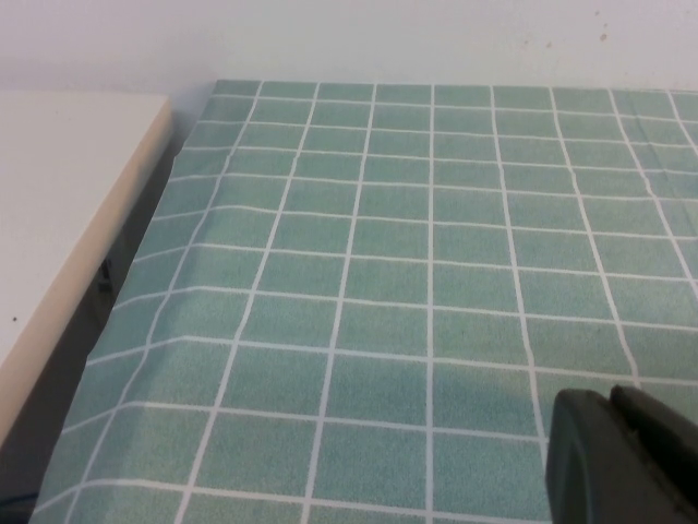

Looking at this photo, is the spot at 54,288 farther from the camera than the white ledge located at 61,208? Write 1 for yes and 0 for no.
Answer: 0
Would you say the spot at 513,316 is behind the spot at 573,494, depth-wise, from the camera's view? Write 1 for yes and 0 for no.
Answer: 1
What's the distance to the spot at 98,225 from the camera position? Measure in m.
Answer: 0.41
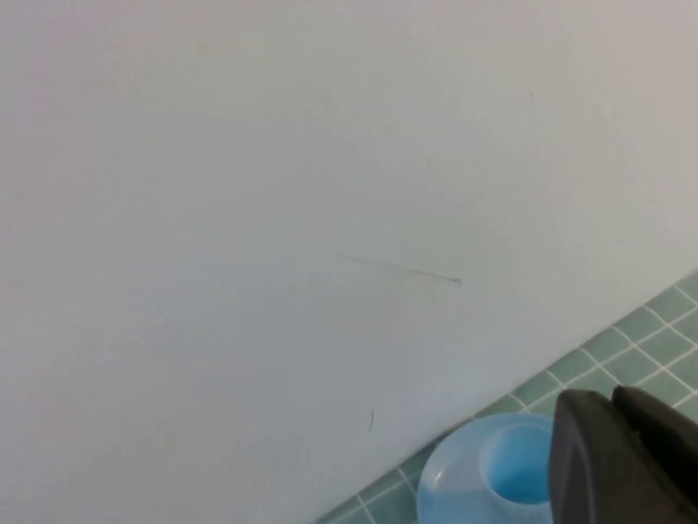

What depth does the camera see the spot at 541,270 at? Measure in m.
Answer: 0.61
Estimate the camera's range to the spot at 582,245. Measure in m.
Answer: 0.62
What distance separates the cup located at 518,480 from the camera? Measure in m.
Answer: 0.62
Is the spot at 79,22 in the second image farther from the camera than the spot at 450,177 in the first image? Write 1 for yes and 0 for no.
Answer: 0
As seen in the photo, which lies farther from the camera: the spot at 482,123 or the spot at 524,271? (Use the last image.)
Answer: spot at 524,271
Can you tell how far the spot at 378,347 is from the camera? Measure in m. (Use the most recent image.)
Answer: 0.55
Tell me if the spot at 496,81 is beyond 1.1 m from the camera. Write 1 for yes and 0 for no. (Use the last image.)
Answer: 0
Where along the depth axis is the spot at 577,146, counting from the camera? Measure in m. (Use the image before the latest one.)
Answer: 0.49
